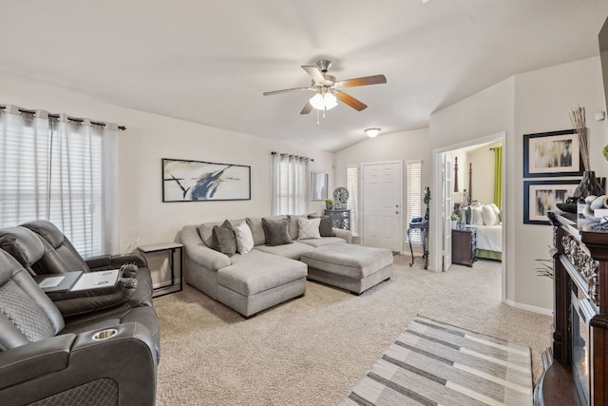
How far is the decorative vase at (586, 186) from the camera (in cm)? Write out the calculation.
Edge pixels: (573, 193), (605, 193)
Real size ~ 19.3 cm
Size in pixels = 605 - 573 = 32 px
Focal length ~ 260 px
Depth = focal length * real size / size in pixels = 260 * 19.3 / 32 = 156.8 cm
